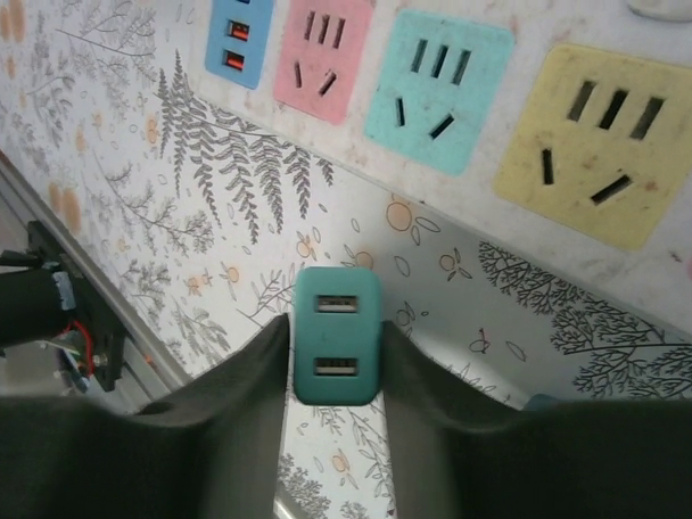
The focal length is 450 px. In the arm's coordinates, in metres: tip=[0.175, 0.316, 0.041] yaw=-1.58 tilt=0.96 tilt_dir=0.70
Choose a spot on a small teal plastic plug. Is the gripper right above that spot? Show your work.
Small teal plastic plug: at (337, 336)
Going straight down, the gripper lands at: (388, 310)
Gap right in the image: about 0.015 m (as if seen from straight overhead; perspective puts the point's pixel left of the landing spot)
Gap up in the image: about 0.005 m (as if seen from straight overhead; perspective puts the point's pixel below the landing spot)
Image right, in the arm's axes = (cos(yaw), sin(yaw)) = (cos(-1.58), sin(-1.58)) = (-0.009, -1.000)
Image up, in the arm's axes = (-sin(yaw), cos(yaw)) = (1.000, -0.009)
Move = gap right * image right + gap up * image up = 0.015 * (-0.009, -1.000) + 0.005 * (1.000, -0.009) = (0.005, -0.015) m
Target = tip + move = (0.175, 0.316) + (0.005, -0.015) = (0.180, 0.301) m
Length of the move = sqrt(0.005^2 + (-0.015)^2) = 0.016 m
Lined up (within 0.02 m)? 0.016 < 0.02, so yes
